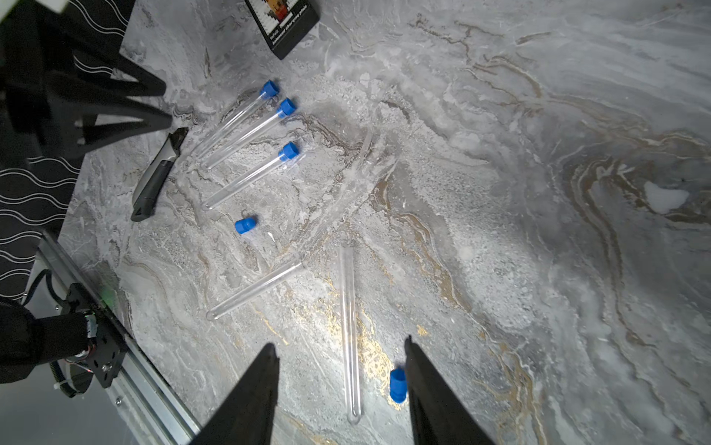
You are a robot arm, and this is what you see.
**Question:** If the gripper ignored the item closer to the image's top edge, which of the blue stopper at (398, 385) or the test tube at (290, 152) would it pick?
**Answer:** The blue stopper

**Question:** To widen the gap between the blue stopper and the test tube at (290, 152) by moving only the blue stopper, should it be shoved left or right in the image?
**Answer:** Right

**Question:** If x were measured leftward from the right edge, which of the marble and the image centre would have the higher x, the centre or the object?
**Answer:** The centre

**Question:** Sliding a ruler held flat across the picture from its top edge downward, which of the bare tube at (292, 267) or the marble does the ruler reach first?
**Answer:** The marble

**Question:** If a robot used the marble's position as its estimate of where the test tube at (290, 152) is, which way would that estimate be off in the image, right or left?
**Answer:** Right

